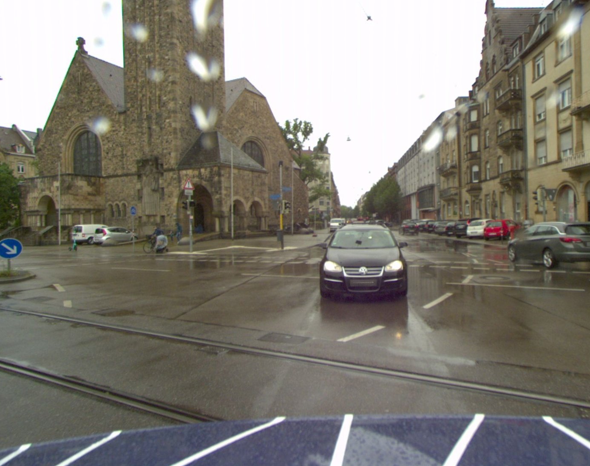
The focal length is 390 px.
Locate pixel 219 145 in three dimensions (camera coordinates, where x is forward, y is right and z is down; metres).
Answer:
(37.97, -6.83, -8.29)

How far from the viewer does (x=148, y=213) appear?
3977 centimetres

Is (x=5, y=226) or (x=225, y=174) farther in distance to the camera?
(x=5, y=226)

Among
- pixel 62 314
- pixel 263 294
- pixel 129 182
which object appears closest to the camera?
pixel 62 314

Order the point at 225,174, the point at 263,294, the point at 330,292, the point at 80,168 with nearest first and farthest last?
1. the point at 330,292
2. the point at 263,294
3. the point at 225,174
4. the point at 80,168

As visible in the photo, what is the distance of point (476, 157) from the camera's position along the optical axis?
42.1 meters

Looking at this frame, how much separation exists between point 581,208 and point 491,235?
6025 mm

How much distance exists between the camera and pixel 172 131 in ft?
126

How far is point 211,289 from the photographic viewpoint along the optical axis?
10290mm

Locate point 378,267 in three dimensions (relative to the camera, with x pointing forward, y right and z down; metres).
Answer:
(7.30, 1.64, 0.67)

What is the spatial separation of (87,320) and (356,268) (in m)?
4.86

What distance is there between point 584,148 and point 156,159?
3591cm

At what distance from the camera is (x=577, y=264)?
32.0ft

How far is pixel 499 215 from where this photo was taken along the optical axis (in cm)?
3715

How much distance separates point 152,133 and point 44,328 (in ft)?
118

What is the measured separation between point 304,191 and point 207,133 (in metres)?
25.3

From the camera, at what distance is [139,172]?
4098 cm

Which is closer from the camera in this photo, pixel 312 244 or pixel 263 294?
pixel 263 294

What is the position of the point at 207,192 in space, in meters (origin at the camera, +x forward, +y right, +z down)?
(40.98, -8.47, -4.16)

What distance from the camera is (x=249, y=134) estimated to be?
164 ft

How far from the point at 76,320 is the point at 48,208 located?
43.2 metres

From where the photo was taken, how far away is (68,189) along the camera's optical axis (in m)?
40.9

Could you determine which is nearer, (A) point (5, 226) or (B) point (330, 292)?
(B) point (330, 292)
